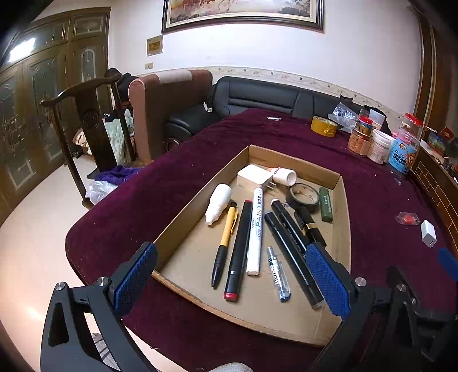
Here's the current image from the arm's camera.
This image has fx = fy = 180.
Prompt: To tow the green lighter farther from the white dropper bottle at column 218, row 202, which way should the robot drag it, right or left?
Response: Right

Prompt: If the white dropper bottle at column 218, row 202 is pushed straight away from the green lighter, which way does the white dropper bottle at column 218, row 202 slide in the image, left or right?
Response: Left

